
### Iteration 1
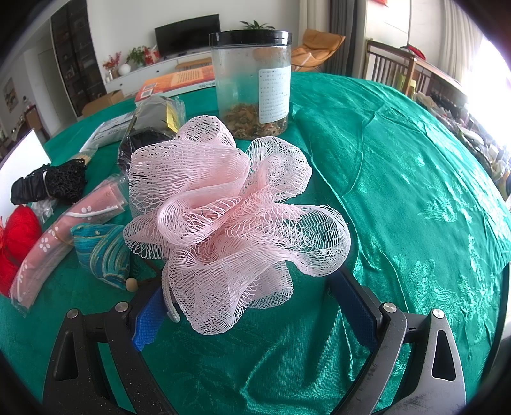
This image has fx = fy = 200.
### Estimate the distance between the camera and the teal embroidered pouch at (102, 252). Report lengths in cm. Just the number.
9.6

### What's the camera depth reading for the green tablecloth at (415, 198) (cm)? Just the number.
14.6

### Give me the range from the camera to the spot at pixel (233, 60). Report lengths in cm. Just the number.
14.0

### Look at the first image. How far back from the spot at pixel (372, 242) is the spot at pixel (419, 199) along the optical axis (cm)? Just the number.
2.3

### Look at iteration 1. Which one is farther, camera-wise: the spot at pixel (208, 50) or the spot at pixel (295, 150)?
spot at pixel (208, 50)


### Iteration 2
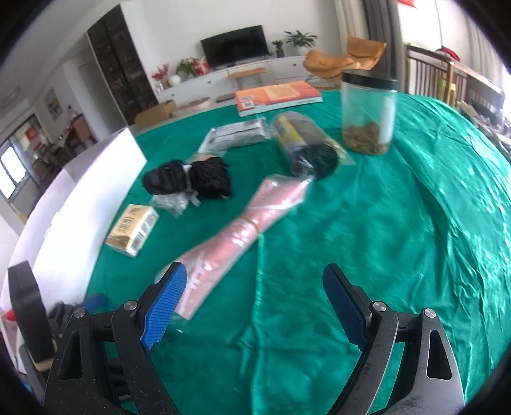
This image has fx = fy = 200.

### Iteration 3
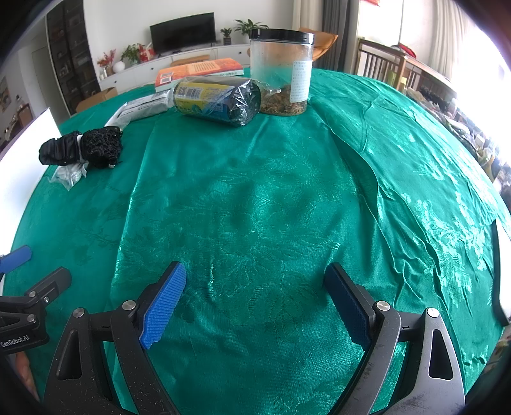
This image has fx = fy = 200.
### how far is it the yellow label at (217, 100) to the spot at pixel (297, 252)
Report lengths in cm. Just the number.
17.4


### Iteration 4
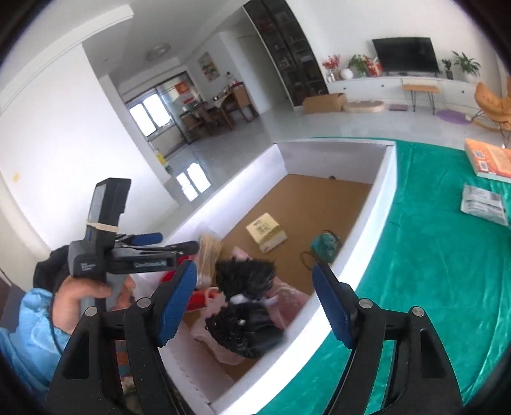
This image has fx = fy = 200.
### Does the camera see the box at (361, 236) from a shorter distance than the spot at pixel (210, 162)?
Yes.

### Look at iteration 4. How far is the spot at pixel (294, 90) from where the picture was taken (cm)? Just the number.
291.6

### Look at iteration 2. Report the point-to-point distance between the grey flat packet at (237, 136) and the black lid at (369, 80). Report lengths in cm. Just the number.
23.2

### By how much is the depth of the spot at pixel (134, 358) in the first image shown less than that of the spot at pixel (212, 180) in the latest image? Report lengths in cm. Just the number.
227.4

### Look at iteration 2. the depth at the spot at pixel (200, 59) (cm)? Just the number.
213.0

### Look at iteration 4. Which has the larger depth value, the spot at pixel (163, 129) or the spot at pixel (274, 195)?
spot at pixel (163, 129)

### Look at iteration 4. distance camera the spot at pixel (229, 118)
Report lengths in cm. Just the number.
403.4

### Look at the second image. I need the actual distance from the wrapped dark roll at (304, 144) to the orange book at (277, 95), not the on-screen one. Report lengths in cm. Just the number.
29.8

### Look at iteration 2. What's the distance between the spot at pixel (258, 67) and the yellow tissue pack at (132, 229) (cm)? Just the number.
269.9

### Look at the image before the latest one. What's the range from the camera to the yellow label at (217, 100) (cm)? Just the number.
18.8

